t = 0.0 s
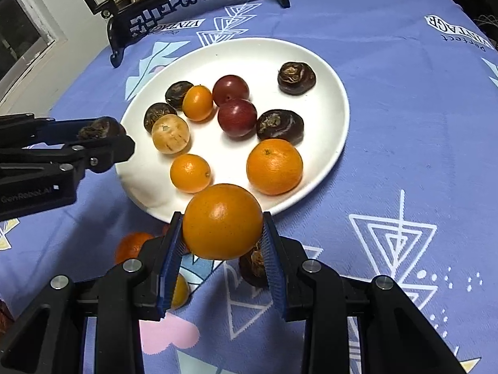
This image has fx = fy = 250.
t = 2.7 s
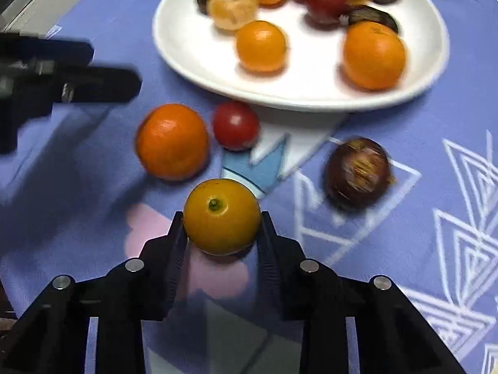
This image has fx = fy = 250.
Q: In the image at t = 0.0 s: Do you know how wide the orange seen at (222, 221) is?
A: approx. 35 mm
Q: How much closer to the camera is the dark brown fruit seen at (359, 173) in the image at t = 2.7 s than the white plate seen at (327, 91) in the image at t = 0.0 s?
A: 127 mm
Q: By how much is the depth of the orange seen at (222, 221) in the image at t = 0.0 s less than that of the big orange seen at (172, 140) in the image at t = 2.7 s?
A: 27 mm
